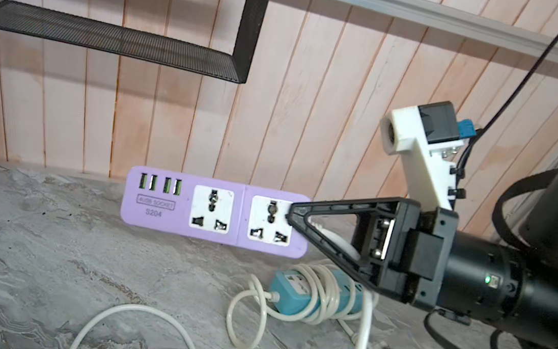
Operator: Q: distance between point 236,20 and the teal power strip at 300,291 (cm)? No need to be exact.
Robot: They're about 38 cm apart.
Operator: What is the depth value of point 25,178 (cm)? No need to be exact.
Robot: I'd estimate 49 cm.
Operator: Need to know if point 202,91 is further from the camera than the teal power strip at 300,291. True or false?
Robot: True.
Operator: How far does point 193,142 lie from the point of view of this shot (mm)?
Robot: 603 mm or so.
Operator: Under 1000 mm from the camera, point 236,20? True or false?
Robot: True.
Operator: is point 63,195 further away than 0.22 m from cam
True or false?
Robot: True.
